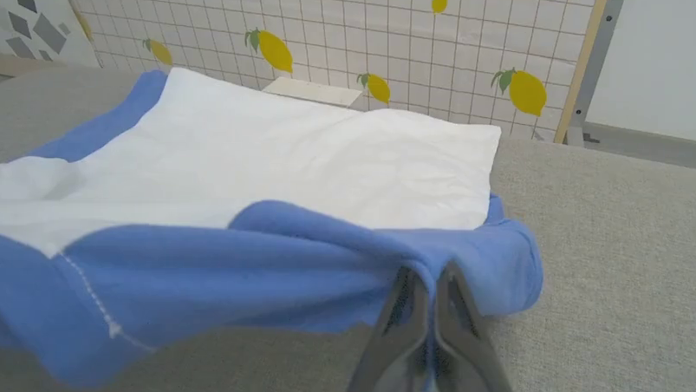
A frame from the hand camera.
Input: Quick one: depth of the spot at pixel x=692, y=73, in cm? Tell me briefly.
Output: The spot at pixel x=692, y=73 is at a depth of 83.4 cm.
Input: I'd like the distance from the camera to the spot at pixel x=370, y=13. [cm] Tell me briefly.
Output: Along the camera's viewing axis, the spot at pixel x=370, y=13 is 92.0 cm out.
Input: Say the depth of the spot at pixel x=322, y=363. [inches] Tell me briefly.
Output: Seen from the camera, the spot at pixel x=322, y=363 lies at a depth of 9.3 in.
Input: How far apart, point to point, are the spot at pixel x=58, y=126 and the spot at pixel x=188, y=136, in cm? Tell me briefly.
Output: The distance from the spot at pixel x=58, y=126 to the spot at pixel x=188, y=136 is 15.1 cm.
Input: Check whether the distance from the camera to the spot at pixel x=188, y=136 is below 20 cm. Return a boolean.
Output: false
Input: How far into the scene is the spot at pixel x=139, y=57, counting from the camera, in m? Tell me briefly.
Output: The spot at pixel x=139, y=57 sits 1.256 m from the camera.
